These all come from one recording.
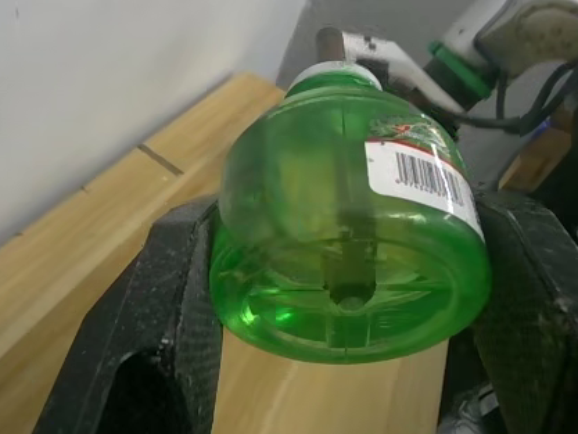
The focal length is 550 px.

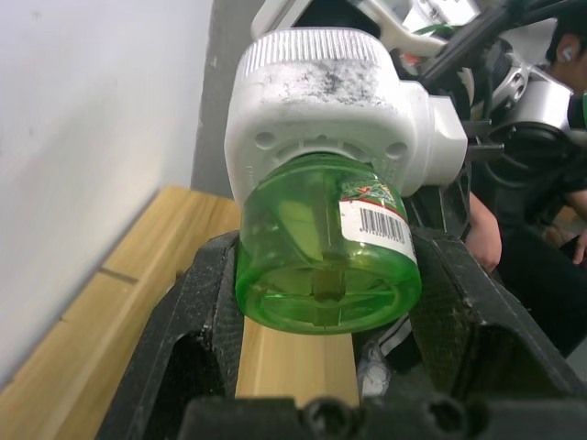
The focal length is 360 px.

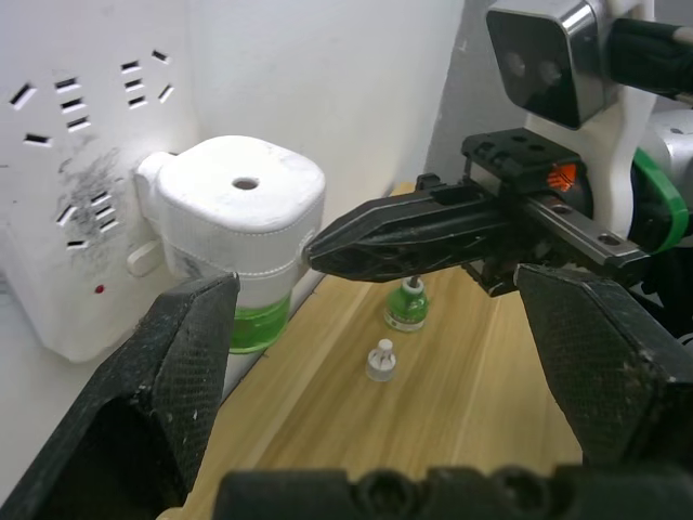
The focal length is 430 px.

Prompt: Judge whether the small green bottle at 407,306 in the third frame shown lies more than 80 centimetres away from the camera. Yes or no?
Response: no

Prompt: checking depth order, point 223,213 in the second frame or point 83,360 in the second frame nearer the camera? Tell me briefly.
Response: It looks like point 83,360 in the second frame is nearer.

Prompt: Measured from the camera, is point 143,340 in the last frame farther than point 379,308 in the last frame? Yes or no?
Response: no

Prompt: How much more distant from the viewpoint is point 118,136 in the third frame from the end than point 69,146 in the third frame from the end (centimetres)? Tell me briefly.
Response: Roughly 5.8 centimetres.

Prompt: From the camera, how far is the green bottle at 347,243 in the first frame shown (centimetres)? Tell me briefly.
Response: It's 7.4 centimetres away.

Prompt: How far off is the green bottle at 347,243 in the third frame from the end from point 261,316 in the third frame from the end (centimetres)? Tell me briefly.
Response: Around 2.3 centimetres, point to point.

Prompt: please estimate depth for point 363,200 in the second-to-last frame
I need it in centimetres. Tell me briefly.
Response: Point 363,200 in the second-to-last frame sits about 7.8 centimetres away.

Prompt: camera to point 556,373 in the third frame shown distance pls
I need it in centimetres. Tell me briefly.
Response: It's 8.9 centimetres away.

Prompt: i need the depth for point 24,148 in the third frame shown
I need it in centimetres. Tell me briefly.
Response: Its depth is about 12.4 centimetres.

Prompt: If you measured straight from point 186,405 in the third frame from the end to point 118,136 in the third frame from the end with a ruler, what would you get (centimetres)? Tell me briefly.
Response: Roughly 37.6 centimetres.

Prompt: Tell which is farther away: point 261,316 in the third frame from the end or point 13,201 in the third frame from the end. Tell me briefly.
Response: Point 13,201 in the third frame from the end sits farther back.

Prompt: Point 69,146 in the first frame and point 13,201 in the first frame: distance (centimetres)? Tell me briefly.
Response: Somewhere around 5.1 centimetres.

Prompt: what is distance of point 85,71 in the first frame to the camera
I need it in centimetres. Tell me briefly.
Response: 32.6 centimetres.

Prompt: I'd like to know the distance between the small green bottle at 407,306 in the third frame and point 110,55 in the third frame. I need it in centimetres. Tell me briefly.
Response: Best guess: 33.3 centimetres.

